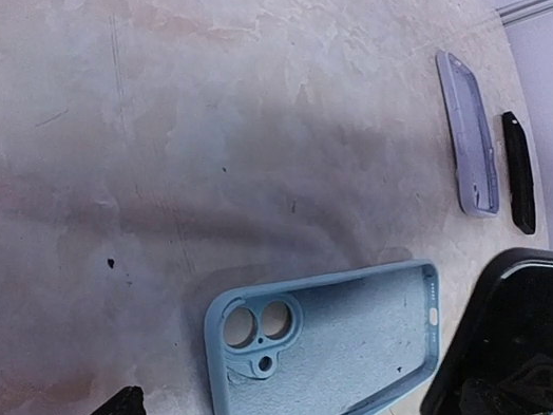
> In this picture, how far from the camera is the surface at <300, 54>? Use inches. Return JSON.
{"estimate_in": 7.3}
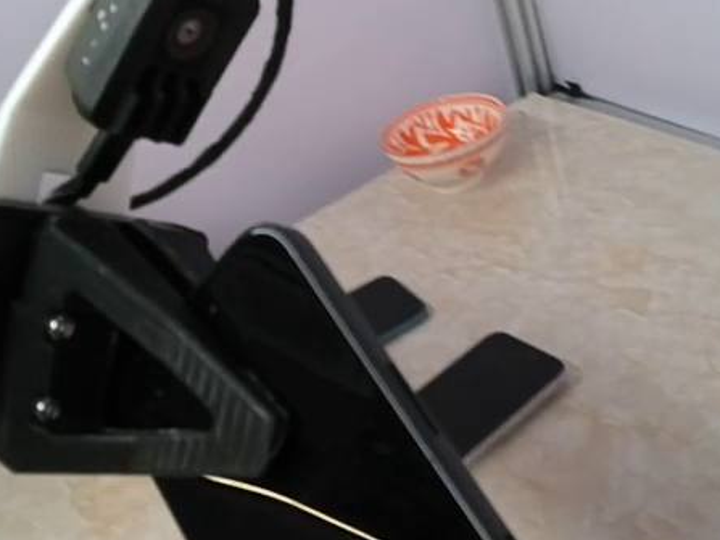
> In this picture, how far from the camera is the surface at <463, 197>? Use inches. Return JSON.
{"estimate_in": 28.6}
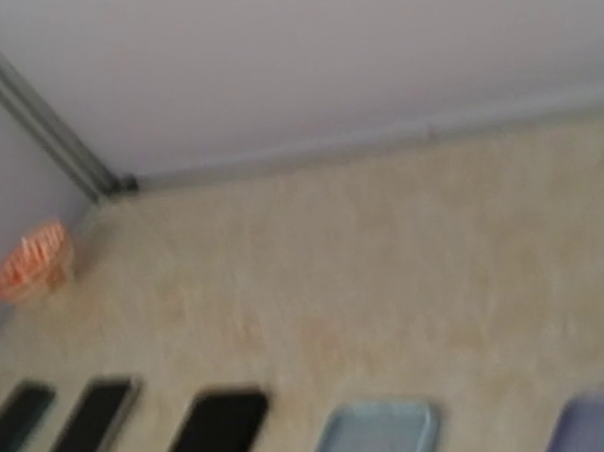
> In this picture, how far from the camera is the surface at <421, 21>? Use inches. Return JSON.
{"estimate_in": 24.4}
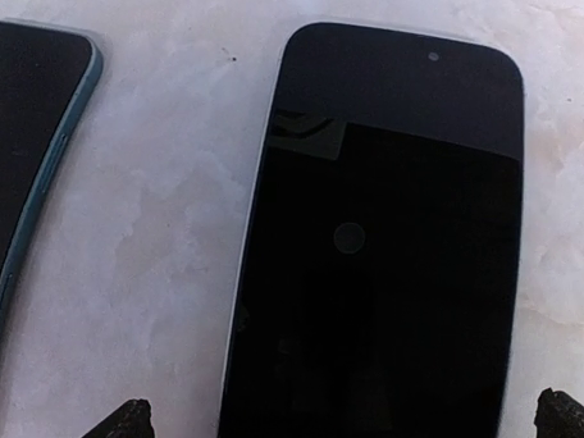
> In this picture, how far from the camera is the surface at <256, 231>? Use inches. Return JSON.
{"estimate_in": 4.4}
